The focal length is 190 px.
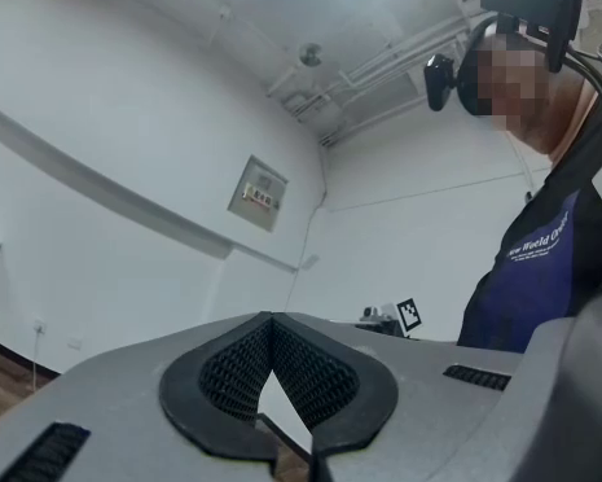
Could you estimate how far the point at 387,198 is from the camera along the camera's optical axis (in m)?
1.64

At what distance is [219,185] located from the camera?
138.7 centimetres

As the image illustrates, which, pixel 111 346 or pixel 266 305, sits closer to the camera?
pixel 111 346

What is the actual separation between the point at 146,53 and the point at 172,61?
23.7cm

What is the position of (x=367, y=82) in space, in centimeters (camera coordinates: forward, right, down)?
(151.1, 69.2, -147.8)

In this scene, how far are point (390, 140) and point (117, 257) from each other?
2.56 meters

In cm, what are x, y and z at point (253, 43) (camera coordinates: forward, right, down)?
(126.3, -37.6, -184.8)

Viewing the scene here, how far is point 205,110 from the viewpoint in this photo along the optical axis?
4.165ft

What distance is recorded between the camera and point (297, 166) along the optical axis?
1.99 metres

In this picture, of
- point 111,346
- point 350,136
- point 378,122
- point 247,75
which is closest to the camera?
point 111,346

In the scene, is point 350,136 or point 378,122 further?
point 350,136

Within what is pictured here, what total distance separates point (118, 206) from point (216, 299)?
3.295 feet

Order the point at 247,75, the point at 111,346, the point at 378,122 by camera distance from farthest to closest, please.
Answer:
the point at 378,122 → the point at 247,75 → the point at 111,346

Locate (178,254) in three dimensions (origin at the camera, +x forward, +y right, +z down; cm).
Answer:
(128.5, -90.7, 12.1)

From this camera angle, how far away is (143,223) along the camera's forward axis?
1.10m

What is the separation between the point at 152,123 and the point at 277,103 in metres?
1.37

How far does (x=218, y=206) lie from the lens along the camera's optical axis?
4.524 ft

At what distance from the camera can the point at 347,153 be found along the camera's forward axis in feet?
7.11

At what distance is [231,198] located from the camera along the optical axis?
1456 millimetres

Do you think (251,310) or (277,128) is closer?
(251,310)

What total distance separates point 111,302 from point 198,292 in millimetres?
642

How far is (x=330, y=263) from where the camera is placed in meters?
1.79

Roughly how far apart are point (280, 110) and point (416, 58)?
1437 mm
